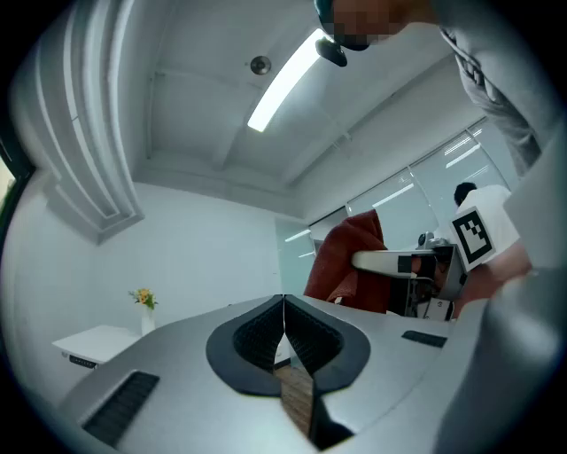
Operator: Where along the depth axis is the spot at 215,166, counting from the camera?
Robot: Depth: 2.06m.
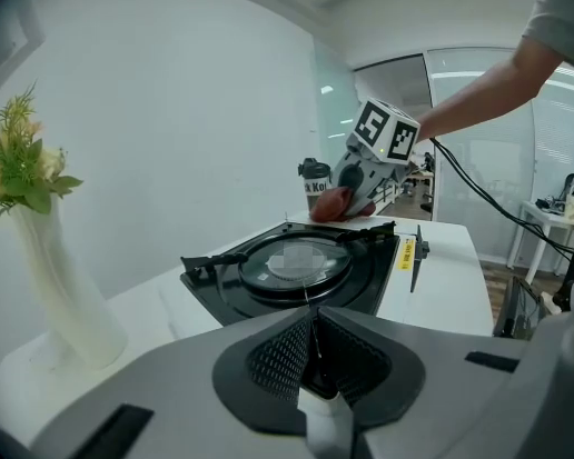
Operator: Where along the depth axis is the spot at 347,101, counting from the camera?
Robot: Depth: 1.57m.
